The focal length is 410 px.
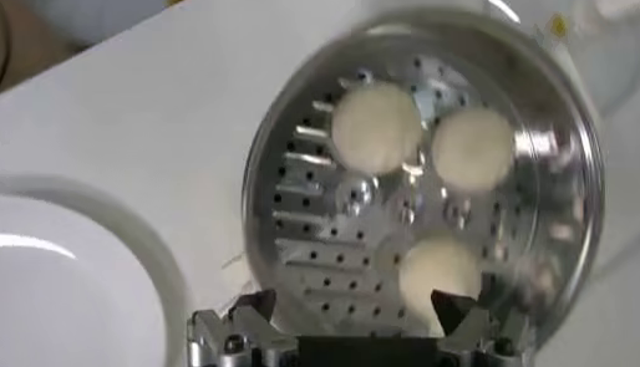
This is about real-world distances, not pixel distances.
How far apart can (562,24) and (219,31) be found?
1.481 ft

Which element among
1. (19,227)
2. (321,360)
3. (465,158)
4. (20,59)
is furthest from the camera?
(20,59)

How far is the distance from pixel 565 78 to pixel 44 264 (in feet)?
1.750

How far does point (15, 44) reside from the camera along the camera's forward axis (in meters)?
0.914

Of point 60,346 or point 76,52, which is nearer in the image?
point 60,346

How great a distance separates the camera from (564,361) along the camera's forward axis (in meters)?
0.583

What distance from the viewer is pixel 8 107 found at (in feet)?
1.436

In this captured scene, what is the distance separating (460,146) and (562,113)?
0.295 ft

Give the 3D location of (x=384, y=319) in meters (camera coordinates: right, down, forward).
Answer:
(0.061, 0.128, 0.377)

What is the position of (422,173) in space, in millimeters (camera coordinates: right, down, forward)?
(95, -9, 375)

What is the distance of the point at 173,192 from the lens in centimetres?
47.4

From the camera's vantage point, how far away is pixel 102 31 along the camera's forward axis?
0.927 m

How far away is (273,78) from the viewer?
49.3 cm

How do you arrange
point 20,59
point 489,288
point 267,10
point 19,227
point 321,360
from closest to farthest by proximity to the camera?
1. point 321,360
2. point 489,288
3. point 19,227
4. point 267,10
5. point 20,59

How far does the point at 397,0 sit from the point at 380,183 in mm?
282

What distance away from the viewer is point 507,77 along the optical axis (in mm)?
363

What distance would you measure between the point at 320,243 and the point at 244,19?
28.7cm

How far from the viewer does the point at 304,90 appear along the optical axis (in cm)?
34.3

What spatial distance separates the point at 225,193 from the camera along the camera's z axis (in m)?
0.486

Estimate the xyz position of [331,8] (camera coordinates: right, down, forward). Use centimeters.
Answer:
(1.5, -21.3, 50.6)

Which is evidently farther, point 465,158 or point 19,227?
point 19,227

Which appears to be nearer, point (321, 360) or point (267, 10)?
point (321, 360)

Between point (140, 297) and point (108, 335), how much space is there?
2.31 inches
